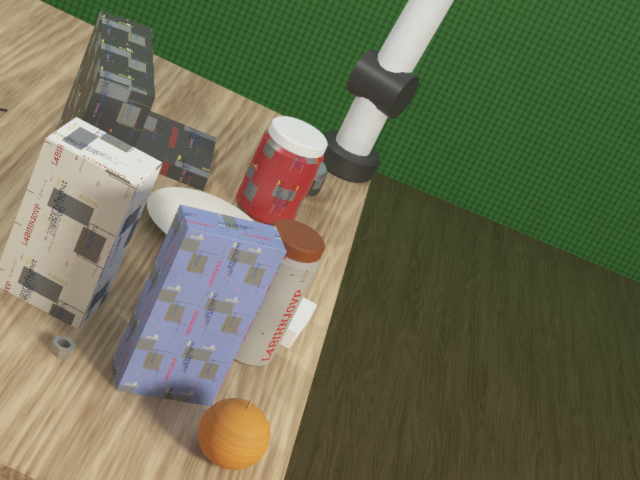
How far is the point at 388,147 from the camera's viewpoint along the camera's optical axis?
4.170 m

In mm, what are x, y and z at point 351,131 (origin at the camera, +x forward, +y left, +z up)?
(1763, -42, 145)

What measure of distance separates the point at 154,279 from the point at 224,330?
3.09 inches

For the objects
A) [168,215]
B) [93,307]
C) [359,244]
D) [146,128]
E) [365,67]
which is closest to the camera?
[93,307]

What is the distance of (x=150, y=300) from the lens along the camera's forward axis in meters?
1.146

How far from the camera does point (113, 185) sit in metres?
1.165

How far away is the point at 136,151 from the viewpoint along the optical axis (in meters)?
1.214

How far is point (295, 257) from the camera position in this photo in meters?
1.236

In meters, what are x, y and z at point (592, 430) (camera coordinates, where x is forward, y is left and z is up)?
(3.378, -0.700, -0.489)

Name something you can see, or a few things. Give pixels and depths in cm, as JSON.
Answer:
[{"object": "jar", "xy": [281, 170], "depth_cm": 153.1}, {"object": "nut", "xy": [62, 347], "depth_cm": 118.1}]

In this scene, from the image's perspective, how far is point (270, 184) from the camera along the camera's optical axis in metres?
1.541

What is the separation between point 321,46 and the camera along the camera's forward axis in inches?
158.47

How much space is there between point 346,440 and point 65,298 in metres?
1.727

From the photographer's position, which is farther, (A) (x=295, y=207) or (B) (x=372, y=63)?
(B) (x=372, y=63)

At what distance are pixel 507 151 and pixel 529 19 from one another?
0.435m

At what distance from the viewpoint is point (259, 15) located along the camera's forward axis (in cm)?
398.8

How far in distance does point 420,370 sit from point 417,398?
13.1 cm

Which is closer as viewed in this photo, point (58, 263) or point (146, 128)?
point (58, 263)
